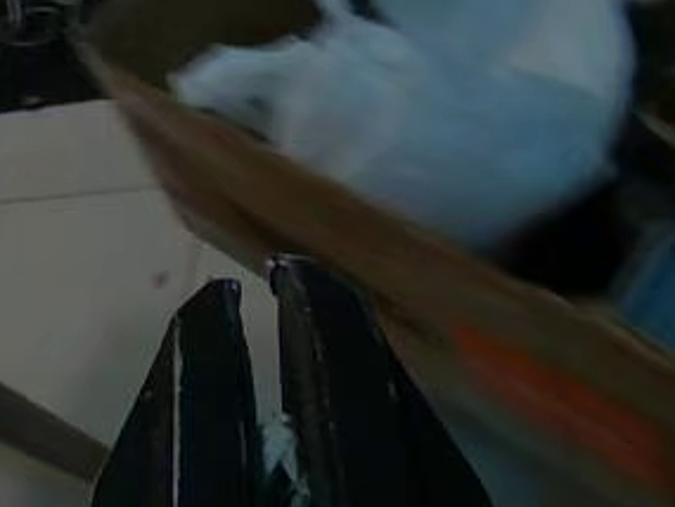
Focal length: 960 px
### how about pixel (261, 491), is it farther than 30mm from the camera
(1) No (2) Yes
(2) Yes

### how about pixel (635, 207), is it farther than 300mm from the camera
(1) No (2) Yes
(2) Yes

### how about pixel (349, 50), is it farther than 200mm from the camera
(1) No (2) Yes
(2) Yes

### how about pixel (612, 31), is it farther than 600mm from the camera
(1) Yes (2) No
(2) No

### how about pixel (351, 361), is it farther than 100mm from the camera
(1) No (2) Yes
(1) No

